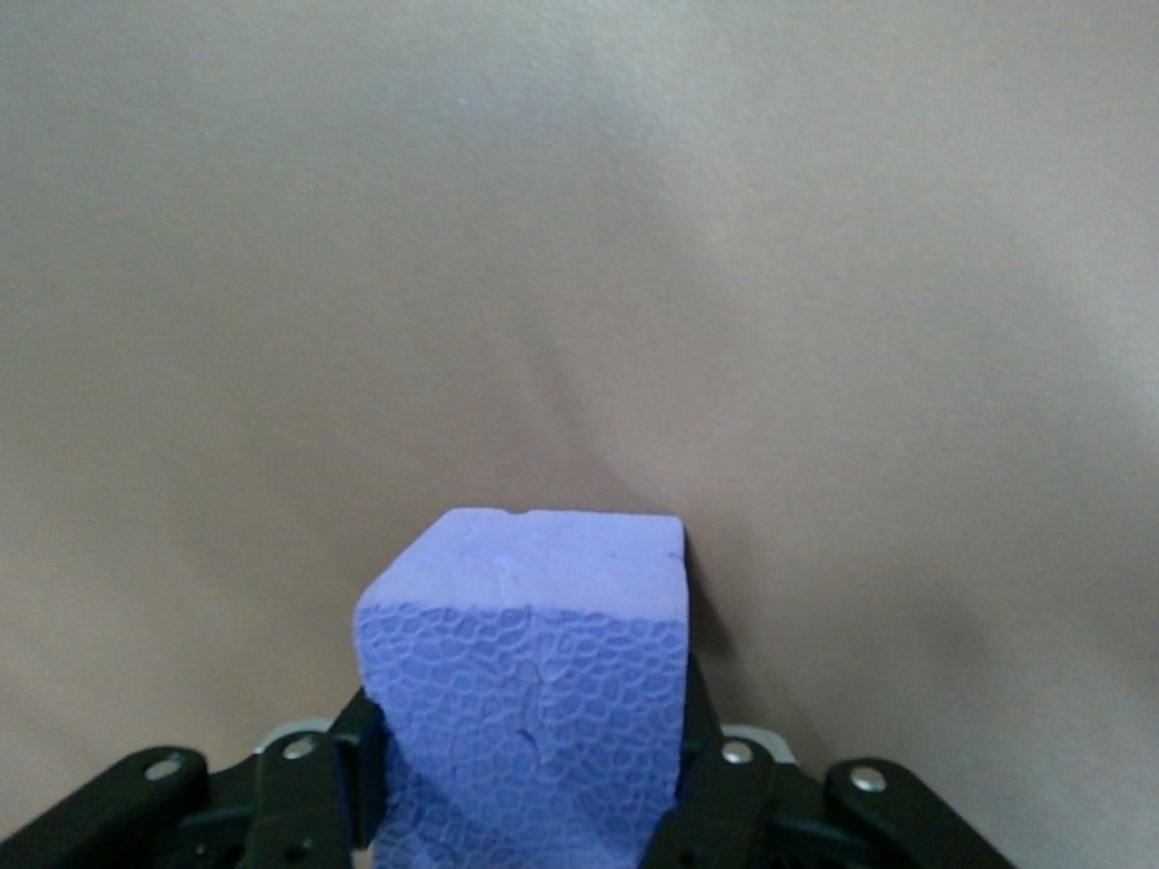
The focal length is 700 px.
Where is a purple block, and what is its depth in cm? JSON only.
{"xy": [520, 641], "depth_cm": 12.2}
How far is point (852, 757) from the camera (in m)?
0.17
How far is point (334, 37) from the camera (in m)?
0.17
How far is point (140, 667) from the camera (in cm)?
20.1
